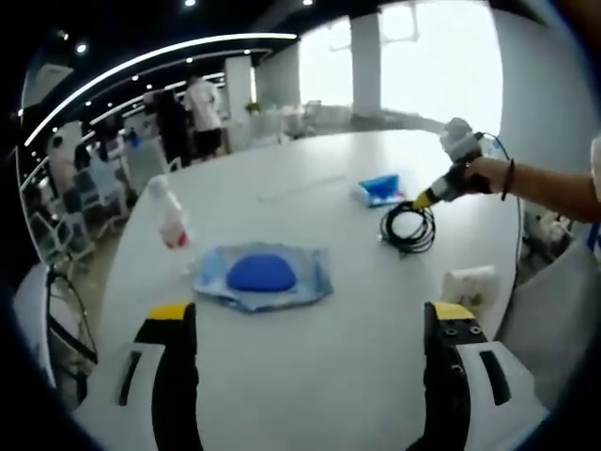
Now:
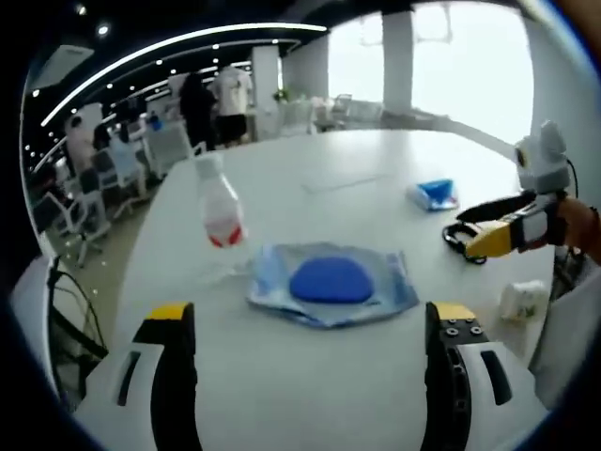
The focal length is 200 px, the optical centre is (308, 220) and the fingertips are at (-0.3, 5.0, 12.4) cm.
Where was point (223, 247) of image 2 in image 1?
[174, 248]
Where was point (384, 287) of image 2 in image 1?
[305, 278]
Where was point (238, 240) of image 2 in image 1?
[185, 242]
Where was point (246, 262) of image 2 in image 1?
[194, 261]
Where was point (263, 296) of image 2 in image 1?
[204, 287]
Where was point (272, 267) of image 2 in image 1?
[214, 264]
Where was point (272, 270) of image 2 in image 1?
[214, 266]
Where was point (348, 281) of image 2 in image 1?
[274, 273]
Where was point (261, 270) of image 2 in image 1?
[205, 266]
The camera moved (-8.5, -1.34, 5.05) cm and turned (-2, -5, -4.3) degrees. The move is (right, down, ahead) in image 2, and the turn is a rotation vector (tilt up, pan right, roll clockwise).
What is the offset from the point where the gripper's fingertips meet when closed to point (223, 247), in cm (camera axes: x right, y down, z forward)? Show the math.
Same point in image 1: (174, 248)
Lens distortion: too large to triangulate
Depth by eye ≈ 23.5 cm
Right of the camera ≈ -10.6 cm
Down from the camera ≈ 3.4 cm
Offset = (right, down, depth) - fingertips = (-10.6, 3.4, 23.5) - (-0.3, 5.0, 12.4) = (-10.3, -1.6, 11.1) cm
Would the fingertips close on that exact spot? no
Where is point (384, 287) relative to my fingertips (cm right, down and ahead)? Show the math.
Same point in image 1: (305, 278)
Lens distortion: too large to triangulate
Depth by eye ≈ 24.2 cm
Right of the camera ≈ 10.2 cm
Down from the camera ≈ 9.0 cm
Offset = (right, down, depth) - fingertips = (10.2, 9.0, 24.2) - (-0.3, 5.0, 12.4) = (10.5, 4.0, 11.8) cm
Would the fingertips close on that exact spot? no
